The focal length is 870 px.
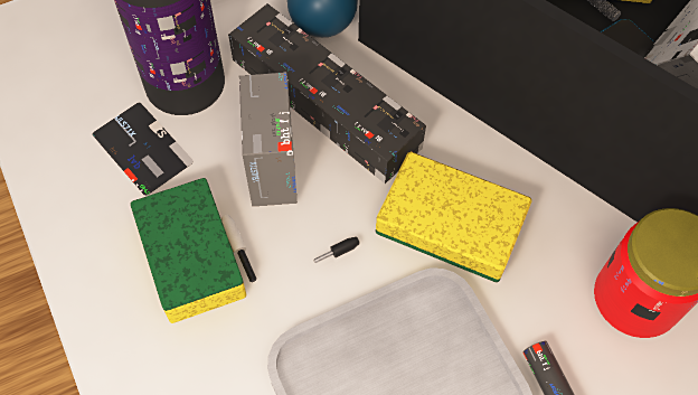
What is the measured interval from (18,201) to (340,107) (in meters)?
0.295

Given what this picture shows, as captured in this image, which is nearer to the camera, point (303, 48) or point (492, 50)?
point (492, 50)

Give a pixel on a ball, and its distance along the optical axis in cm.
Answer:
(322,1), 79.5 cm

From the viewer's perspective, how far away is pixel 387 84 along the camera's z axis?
82.5 centimetres

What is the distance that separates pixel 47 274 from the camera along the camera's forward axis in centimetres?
73.0

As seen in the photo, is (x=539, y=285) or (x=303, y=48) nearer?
(x=539, y=285)

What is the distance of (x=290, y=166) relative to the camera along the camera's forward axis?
0.706 metres

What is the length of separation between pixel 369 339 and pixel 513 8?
0.281 meters

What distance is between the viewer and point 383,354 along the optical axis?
2.292 feet

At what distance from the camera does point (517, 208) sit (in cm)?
73.2

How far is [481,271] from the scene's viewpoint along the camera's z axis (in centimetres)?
72.5

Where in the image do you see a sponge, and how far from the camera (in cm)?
(188, 251), 70.3 cm

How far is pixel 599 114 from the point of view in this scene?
0.691m

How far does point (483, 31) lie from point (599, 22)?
0.659 ft

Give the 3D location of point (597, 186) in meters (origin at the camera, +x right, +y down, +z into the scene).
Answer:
(0.214, -0.010, 0.760)

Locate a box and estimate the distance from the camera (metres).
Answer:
[267, 139], 0.691 metres

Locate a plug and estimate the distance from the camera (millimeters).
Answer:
[340,248], 734 millimeters

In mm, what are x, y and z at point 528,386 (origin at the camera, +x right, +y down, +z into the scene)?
(139, 146, 677)

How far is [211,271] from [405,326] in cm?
16.3

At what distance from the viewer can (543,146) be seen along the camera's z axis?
77.1 cm
